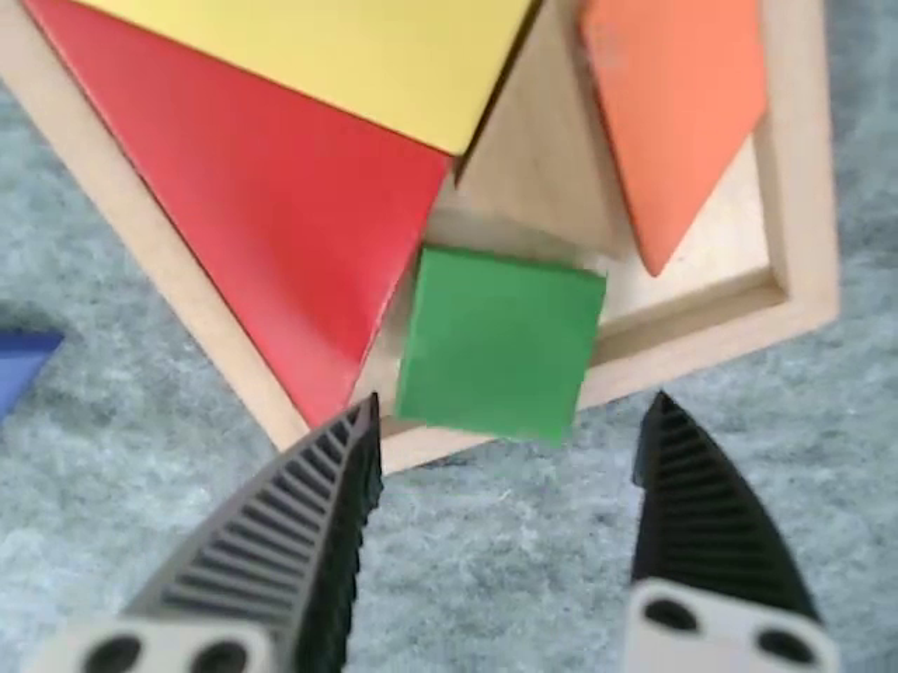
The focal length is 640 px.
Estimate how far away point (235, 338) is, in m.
0.124
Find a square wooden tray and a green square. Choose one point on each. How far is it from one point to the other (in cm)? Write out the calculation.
Square wooden tray: pixel (799, 170), depth ≈ 11.2 cm
Green square: pixel (497, 344), depth ≈ 11.8 cm
Difference in the image plane ≈ 6.0 cm
Depth difference = 11.8 - 11.2 = 0.6 cm
Distance = √(difference in the image plane² + depth difference²) = √(6.0² + 0.6²) = 6.0 cm
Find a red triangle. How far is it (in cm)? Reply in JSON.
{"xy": [265, 198], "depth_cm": 10.8}
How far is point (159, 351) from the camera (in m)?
0.139
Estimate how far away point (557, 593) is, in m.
0.184
